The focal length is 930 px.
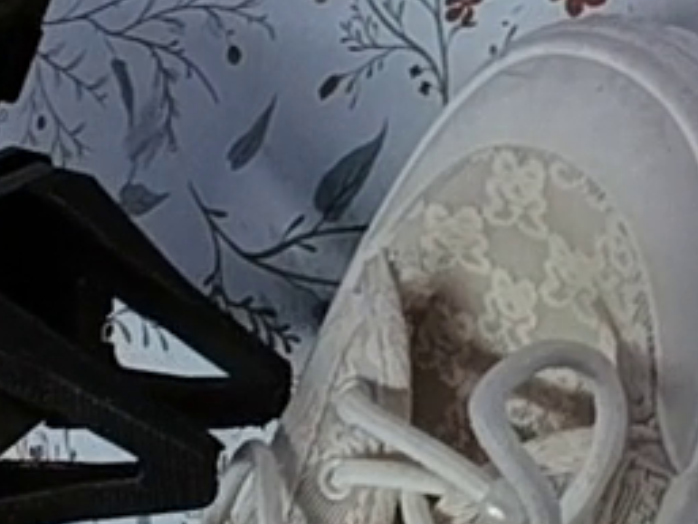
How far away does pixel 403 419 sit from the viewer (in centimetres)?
17.4

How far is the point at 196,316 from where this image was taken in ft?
0.69

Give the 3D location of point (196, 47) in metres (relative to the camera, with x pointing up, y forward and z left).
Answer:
(0.073, 0.317, 0.055)

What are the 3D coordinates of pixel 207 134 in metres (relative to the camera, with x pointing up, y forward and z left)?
(0.041, 0.305, 0.047)

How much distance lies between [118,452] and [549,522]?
0.20 meters

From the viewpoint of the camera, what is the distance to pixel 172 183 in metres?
0.31

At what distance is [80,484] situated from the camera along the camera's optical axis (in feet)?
0.61

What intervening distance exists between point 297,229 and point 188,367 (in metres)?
0.06

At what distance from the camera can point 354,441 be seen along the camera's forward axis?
0.18 metres

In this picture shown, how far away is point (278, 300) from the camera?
27.0 centimetres

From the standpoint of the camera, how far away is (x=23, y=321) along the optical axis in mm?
180

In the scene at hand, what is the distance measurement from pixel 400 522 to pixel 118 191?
0.20 m

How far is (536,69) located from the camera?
0.525 feet

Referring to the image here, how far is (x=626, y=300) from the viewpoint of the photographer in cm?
14.5

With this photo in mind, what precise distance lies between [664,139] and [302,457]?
0.310 ft

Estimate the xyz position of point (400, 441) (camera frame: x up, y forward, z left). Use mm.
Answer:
(-32, 163, -9)

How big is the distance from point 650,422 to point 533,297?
3.8cm

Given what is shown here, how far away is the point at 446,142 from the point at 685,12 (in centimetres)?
7.0
